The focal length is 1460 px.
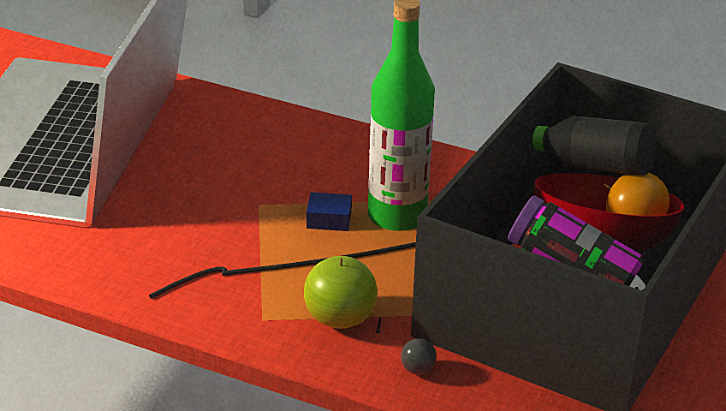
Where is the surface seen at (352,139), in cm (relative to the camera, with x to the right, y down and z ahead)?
(-1.5, -9.1, 198.7)

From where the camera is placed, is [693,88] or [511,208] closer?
[511,208]

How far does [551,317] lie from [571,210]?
0.481 feet

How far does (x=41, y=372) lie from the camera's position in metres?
2.615

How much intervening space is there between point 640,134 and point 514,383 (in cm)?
31.9

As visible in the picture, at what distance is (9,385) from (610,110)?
50.65 inches

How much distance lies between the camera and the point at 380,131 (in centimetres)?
174.6

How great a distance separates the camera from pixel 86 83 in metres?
2.063

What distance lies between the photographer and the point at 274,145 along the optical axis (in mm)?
1971

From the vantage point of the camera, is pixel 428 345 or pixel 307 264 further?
pixel 307 264

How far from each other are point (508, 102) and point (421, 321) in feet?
5.913

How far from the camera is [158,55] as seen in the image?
1.923 meters

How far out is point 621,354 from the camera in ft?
4.980

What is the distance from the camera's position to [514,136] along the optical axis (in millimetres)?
1747

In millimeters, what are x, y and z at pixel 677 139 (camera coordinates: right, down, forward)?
(388, -81, 1794)

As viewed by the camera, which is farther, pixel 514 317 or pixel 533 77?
pixel 533 77

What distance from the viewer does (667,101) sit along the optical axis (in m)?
1.773
